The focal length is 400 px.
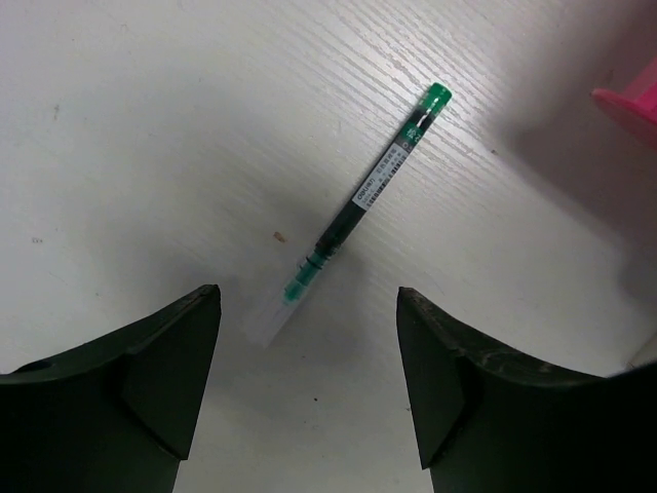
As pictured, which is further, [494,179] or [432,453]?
[494,179]

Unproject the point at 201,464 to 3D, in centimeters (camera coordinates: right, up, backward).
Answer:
(-6.7, -12.0, -22.4)

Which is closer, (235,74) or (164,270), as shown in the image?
(235,74)

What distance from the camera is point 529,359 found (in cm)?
8.1

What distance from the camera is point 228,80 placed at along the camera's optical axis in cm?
17.1

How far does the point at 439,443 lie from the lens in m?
0.094

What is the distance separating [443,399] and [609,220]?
140 mm

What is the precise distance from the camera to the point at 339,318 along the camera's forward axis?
0.644 feet

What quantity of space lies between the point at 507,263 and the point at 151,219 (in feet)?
0.547

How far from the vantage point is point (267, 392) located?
0.209 m

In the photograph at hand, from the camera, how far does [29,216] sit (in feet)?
0.629

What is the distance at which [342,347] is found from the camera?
20.0 cm

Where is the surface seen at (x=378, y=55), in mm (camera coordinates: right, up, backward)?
(24, 80, -165)

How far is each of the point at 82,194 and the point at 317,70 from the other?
0.402 feet

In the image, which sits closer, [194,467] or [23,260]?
[23,260]

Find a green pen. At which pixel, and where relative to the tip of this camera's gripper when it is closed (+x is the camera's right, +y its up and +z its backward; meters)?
(370, 195), offset (0.027, 0.041, -0.028)

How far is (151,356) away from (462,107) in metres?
0.151

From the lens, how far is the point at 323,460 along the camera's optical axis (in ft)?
0.716
